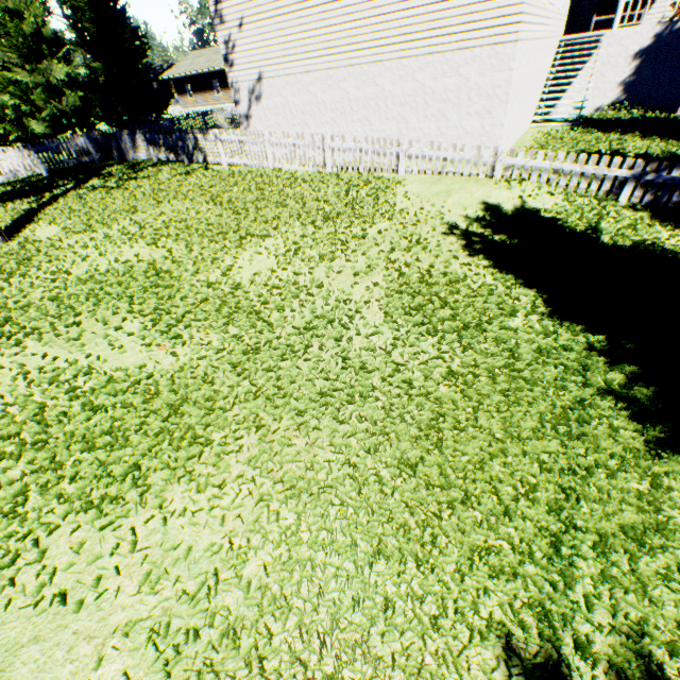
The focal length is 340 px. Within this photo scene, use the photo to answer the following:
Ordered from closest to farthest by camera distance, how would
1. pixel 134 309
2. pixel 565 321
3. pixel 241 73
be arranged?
pixel 565 321
pixel 134 309
pixel 241 73

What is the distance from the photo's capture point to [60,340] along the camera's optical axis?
481 centimetres

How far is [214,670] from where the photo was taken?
6.89 feet

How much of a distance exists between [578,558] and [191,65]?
55.1 metres

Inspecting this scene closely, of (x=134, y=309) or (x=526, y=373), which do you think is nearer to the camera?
(x=526, y=373)

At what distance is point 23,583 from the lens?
2488 millimetres

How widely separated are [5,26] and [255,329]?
30131 millimetres

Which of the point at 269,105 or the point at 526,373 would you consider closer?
the point at 526,373

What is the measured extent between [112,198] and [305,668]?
13575 mm

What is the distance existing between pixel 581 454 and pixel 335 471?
2.31 m

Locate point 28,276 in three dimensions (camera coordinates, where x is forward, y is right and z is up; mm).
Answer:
(6711, -6155, 1248)

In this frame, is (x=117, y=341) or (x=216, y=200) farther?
(x=216, y=200)

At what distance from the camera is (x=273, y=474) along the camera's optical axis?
3.08 metres

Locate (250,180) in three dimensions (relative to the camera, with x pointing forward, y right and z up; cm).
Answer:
(1109, -293, 522)

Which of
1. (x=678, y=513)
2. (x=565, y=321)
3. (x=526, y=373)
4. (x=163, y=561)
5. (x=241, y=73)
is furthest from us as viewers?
(x=241, y=73)

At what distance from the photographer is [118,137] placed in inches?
678

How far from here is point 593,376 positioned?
382 centimetres

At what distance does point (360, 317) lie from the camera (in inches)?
183

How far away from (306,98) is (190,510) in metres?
13.4

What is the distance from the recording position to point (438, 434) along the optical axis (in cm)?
336

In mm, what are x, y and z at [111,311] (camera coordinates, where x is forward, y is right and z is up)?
(5172, -3483, 428)

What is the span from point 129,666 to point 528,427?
365 centimetres

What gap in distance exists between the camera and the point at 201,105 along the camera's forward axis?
140ft
